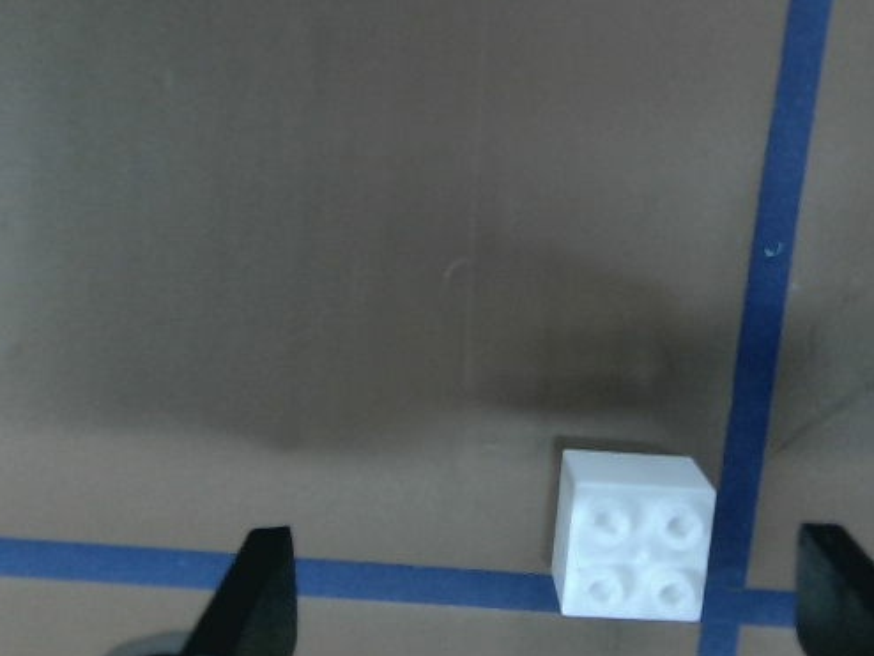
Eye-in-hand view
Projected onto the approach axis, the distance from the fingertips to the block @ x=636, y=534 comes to 2.0 centimeters.
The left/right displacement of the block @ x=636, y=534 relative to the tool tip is 2.1 centimeters right.
